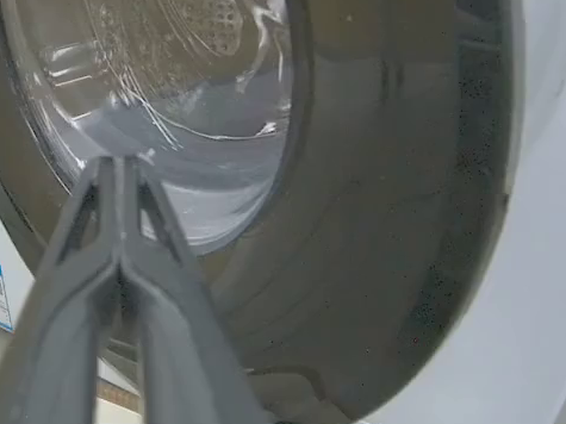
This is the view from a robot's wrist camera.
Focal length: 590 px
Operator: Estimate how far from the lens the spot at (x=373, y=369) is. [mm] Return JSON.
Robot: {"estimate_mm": 270}
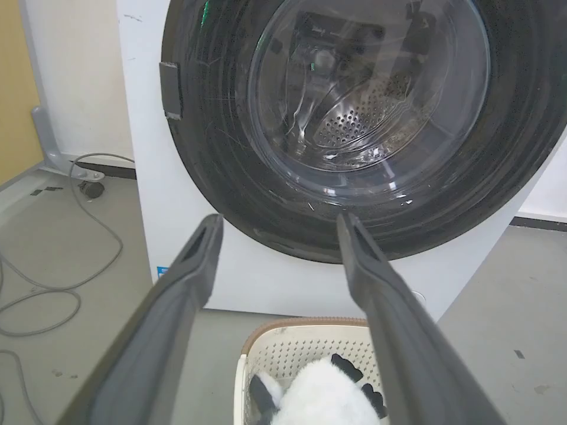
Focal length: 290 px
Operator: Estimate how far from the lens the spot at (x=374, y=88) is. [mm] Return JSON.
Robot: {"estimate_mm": 404}
